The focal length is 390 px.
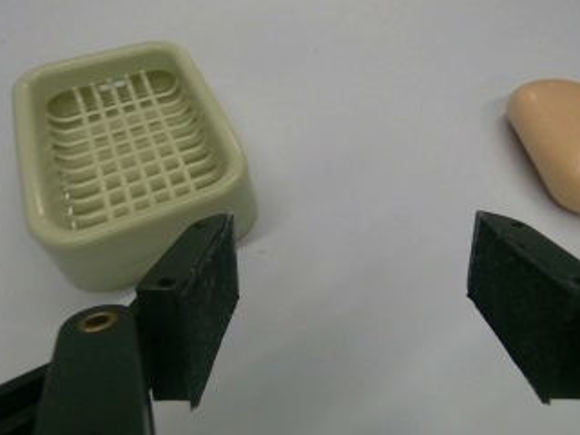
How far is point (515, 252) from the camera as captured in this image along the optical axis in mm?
79

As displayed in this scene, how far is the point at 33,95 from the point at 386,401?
0.695ft

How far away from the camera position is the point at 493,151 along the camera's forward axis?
211 millimetres

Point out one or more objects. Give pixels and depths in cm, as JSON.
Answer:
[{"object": "dish", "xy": [129, 164], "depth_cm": 19.1}]

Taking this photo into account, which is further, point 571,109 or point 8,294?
point 571,109

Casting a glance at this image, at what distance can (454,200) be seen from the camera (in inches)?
7.51

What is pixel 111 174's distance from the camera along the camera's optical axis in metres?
0.183

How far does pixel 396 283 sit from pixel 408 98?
0.420 feet

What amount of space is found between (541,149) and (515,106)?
35 mm

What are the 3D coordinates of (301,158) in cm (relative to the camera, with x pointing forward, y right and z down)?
(20.9, 0.7, -3.1)

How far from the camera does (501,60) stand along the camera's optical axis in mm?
262

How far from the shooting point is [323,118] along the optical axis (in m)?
0.228

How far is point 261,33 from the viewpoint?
28.4 centimetres

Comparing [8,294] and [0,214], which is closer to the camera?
[8,294]

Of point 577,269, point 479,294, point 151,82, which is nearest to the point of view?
point 577,269

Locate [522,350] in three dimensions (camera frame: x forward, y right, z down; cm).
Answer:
(7.7, 4.8, 2.7)

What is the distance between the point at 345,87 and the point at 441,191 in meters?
0.094

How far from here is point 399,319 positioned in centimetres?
15.5
